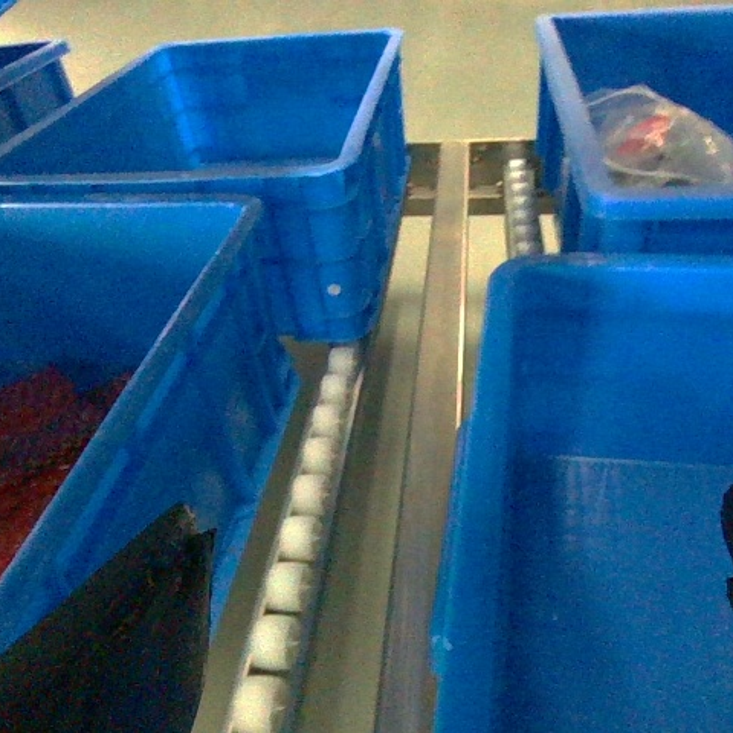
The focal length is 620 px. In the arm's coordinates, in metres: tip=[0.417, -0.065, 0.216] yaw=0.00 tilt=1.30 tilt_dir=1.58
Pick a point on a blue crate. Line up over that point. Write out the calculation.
Blue crate: at (648, 382)
Where the gripper would land: (457, 704)
Gap right in the image ≈ 0.129 m
Gap up in the image ≈ 0.199 m
Image right, in the arm's axes = (cos(yaw), sin(yaw)) = (cos(0.00), sin(0.00)) = (1.000, 0.000)
Image up, in the arm's axes = (-sin(yaw), cos(yaw)) = (0.000, 1.000)
Move = gap right × image right + gap up × image up = 0.129 × (1.000, 0.000) + 0.199 × (0.000, 1.000) = (0.129, 0.199) m
New position = tip + move = (0.417, -0.065) + (0.129, 0.199) = (0.546, 0.134) m
Distance to move = √(0.129² + 0.199²) = 0.237 m
Already lined up (within 0.02 m)? 0.237 ≥ 0.02, so no
